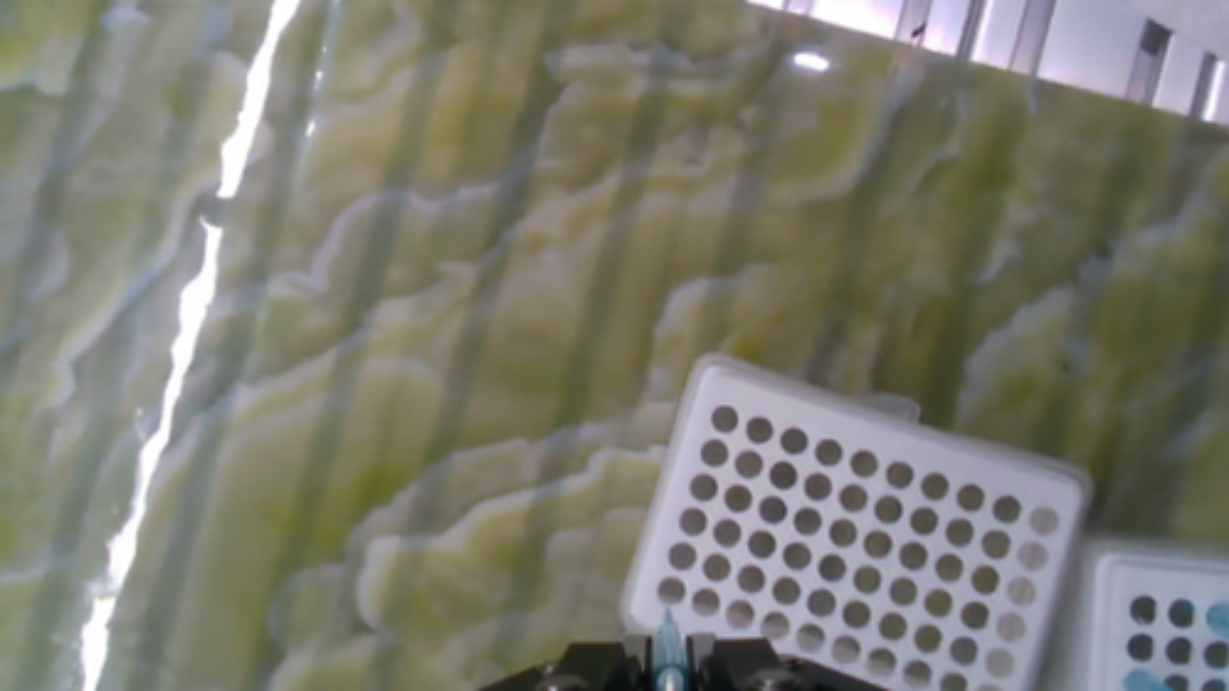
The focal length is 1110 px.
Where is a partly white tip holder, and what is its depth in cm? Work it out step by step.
Location: (860, 534)
Endpoints: (659, 487), (1057, 600)
Apparent size = √((1057 - 659)² + (600 - 487)²) = 414 px
Real size ≈ 11.6 cm
Distance from the camera = focal length × real size / apparent size = 1110 × 11.6 / 414 = 31.1 cm
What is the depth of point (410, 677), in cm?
38.0
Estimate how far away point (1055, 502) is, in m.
0.313
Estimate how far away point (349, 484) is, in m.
0.383
